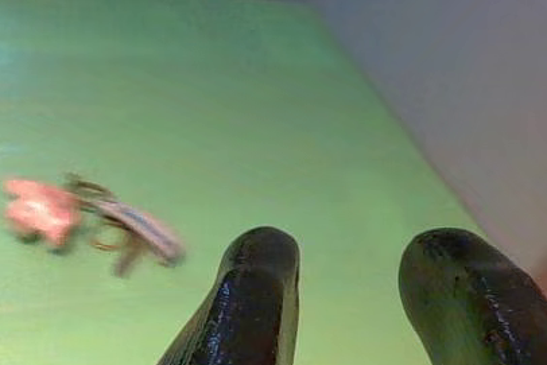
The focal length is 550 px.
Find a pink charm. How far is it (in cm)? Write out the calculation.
Position in the image: (43, 209)
Endpoints: (9, 202), (77, 223)
Size in the image = √((77 − 9)² + (223 − 202)²) = 71 px
Physical size ≈ 3.8 cm
Distance from the camera = focal length × physical size ÷ size in the image = 550 × 3.8 ÷ 71 = 29.4 cm
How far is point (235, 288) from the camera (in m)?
0.075
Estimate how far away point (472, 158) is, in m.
0.433
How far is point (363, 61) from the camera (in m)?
0.568
